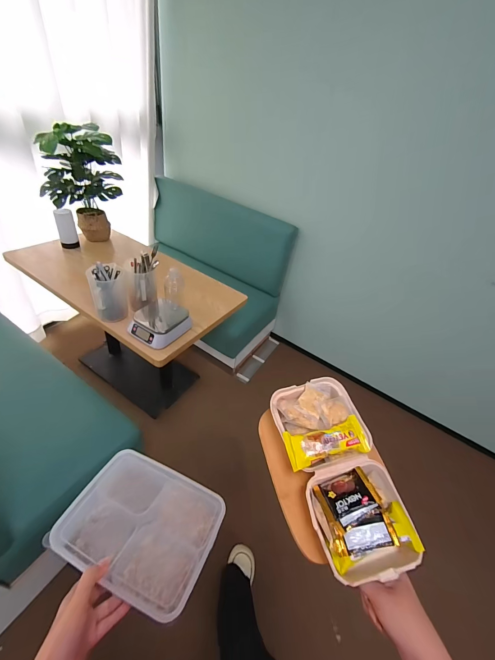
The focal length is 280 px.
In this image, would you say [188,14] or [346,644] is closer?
[346,644]

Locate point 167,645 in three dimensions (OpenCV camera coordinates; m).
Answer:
(-0.272, 1.074, 0.966)

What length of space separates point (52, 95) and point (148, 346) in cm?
129.0

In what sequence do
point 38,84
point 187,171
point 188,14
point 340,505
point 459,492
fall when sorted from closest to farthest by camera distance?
point 340,505
point 38,84
point 188,14
point 459,492
point 187,171

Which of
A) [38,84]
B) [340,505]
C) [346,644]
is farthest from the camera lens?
[38,84]

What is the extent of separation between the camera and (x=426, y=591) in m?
1.748

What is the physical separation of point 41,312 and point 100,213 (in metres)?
0.788

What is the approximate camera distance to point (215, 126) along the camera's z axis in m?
1.917

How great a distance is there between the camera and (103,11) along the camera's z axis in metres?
1.341

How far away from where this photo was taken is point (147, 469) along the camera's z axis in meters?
0.522

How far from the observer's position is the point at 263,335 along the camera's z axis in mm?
2209

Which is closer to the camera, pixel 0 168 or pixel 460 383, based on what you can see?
pixel 0 168

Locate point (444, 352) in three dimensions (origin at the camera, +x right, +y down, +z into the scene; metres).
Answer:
(1.274, 0.144, 1.835)

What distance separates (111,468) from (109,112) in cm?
185.9

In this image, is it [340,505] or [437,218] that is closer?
[340,505]

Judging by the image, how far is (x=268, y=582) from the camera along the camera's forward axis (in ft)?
3.661

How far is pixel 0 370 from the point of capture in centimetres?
154.5

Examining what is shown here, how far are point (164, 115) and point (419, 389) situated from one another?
100.03 inches

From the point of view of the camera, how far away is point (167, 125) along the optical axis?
1.883 m

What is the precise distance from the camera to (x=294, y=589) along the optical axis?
1.134m

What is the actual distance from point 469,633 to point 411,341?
1.659m

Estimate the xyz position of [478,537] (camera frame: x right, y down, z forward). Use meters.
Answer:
(1.317, 1.181, 1.616)

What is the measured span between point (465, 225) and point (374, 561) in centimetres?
160.8
